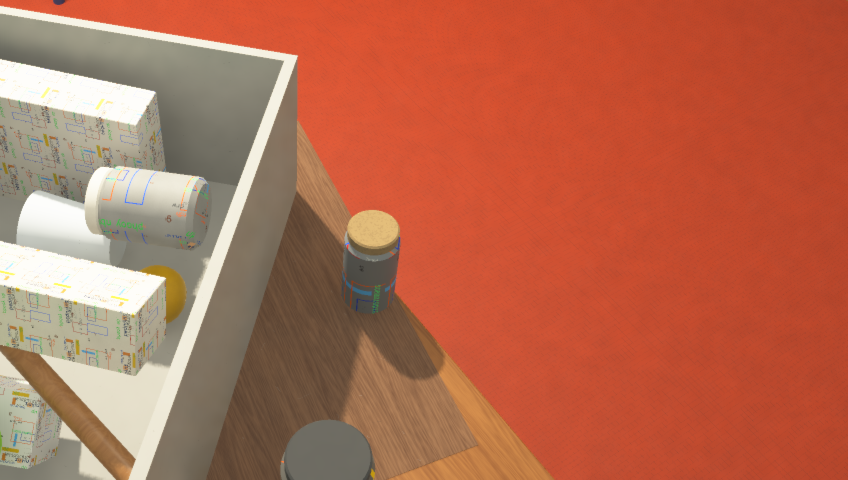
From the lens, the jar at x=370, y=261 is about 1.10 m away.
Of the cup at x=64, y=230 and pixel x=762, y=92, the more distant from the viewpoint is pixel x=762, y=92.
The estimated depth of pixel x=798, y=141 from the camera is 2.46 m.
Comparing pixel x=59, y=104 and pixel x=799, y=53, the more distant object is pixel x=799, y=53.
